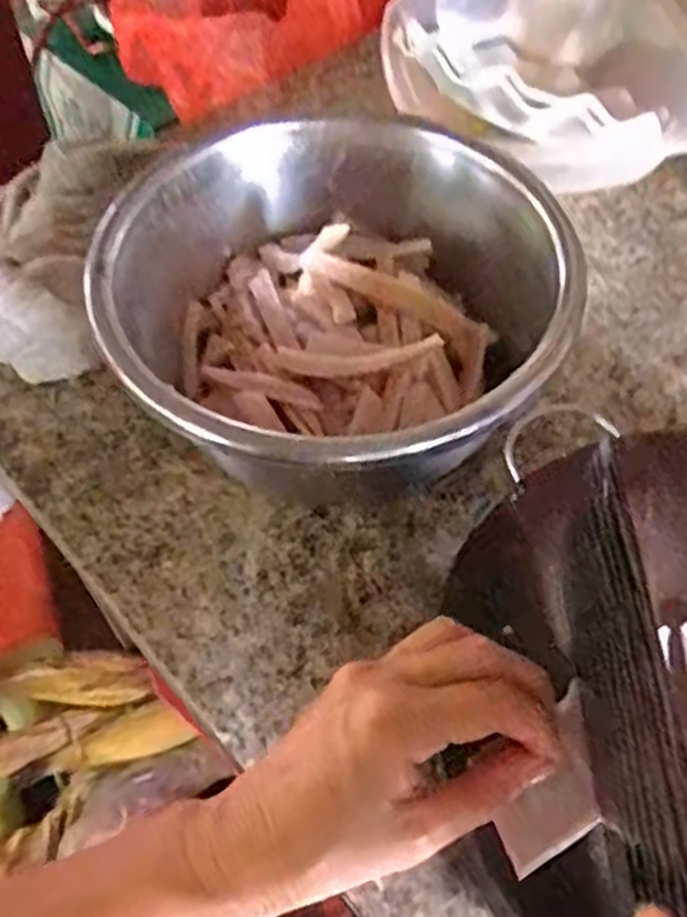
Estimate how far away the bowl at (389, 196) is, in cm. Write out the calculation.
Opposite edges: (84, 301), (586, 301)
True span: about 25.5 cm
Span in the image = 586 - 84 = 502 px
Focal length: about 860 px
Distance = focal length * true span / span in the image = 860 * 25.5 / 502 = 43.7 cm
